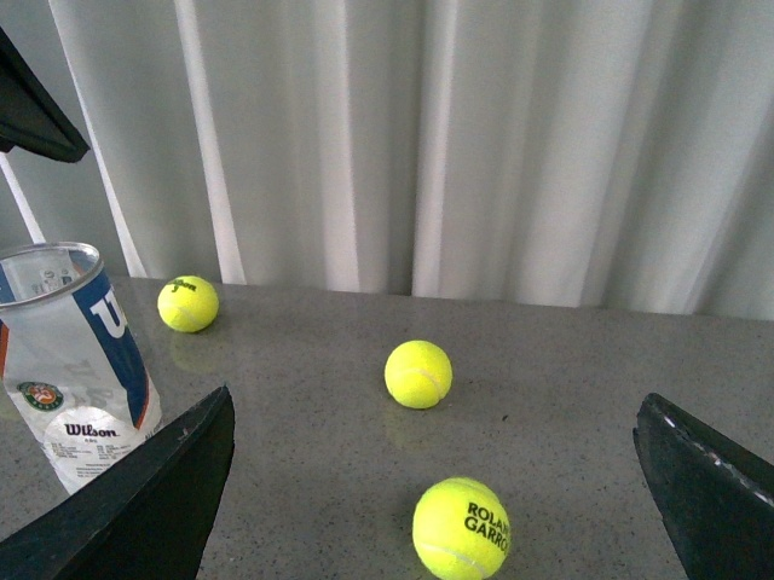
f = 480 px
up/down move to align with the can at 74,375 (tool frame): 4.6 in down
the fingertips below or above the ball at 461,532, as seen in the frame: above
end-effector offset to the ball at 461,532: 1.6 in right, 8.7 in down, 4.6 in forward
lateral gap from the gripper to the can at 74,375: 7.8 in left
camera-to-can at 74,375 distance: 11.3 in
